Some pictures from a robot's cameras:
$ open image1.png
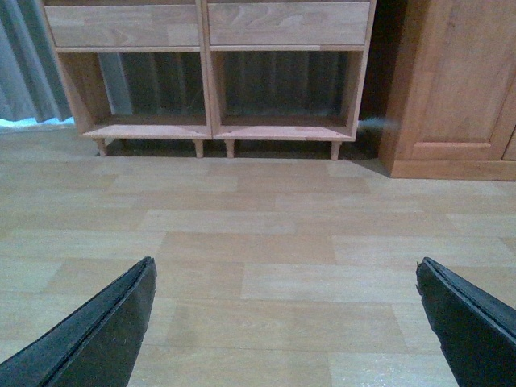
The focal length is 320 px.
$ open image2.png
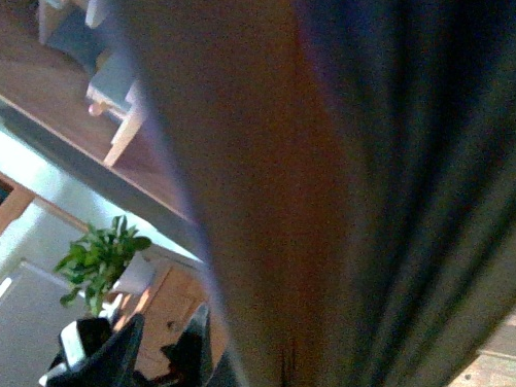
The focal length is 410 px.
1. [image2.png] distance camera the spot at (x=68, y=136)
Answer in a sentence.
Looking through the camera, the spot at (x=68, y=136) is about 785 millimeters away.
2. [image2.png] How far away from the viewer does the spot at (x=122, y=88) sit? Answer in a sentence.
From where the picture was taken, the spot at (x=122, y=88) is about 734 millimeters away.
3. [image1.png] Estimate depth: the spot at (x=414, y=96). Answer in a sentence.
The range from the camera to the spot at (x=414, y=96) is 1080 millimeters.
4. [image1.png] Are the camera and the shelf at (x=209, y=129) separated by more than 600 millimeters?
Yes
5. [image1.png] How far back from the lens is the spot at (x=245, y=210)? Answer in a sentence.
Looking through the camera, the spot at (x=245, y=210) is about 1057 millimeters away.
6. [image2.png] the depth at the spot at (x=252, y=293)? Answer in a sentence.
Measured from the camera, the spot at (x=252, y=293) is 84 millimeters away.
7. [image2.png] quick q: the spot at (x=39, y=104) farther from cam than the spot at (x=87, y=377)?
Yes
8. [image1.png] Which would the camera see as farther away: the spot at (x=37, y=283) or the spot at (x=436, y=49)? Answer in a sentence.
Of the spot at (x=37, y=283) and the spot at (x=436, y=49), the more remote from the camera is the spot at (x=436, y=49).
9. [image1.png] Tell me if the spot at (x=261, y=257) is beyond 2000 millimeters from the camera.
No
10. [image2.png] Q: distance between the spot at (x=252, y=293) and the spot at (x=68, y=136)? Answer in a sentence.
The spot at (x=252, y=293) and the spot at (x=68, y=136) sit about 801 millimeters from each other.
